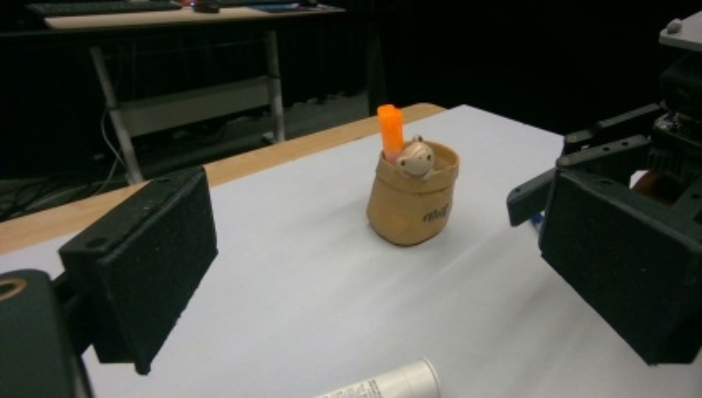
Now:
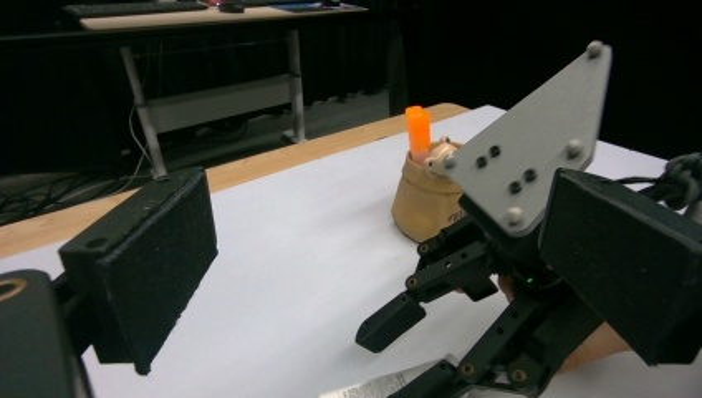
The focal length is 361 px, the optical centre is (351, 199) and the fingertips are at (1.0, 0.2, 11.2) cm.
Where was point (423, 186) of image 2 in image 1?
[396, 186]
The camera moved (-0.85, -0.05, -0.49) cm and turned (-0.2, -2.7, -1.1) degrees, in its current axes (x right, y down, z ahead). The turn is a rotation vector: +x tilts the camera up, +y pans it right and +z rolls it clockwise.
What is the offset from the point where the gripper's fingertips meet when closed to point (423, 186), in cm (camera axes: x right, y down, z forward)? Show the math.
In image 1: (396, 186)
Lens distortion: small
Corrected for the turn = (396, 186) rotated by (0.2, 2.7, 1.1) degrees = (414, 186)
Parallax in x = 414 - 423 = -9 px, too small to triangulate
Estimated depth ≈ 32.6 cm
Right of the camera = (x - centre x) · depth / focal length = (423 - 351) · 32.6 / 361 = 6.5 cm
Down from the camera = (y - centre y) · depth / focal length = (186 - 199) · 32.6 / 361 = -1.2 cm
Offset = (right, down, depth) - fingertips = (6.5, -1.2, 32.6) - (1.0, 0.2, 11.2) = (5.5, -1.4, 21.4) cm
Between the fingers? no
